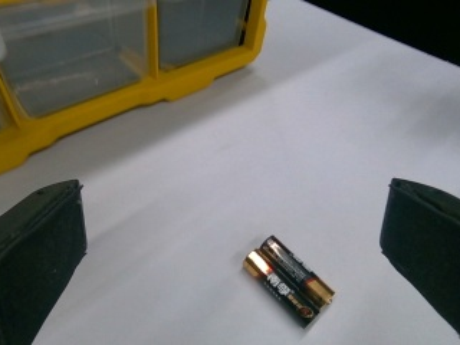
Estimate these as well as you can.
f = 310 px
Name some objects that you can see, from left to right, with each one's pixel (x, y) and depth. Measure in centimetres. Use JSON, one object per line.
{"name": "black and copper battery", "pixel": [279, 286], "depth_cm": 18.0}
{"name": "black and copper battery", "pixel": [286, 263], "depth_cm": 19.0}

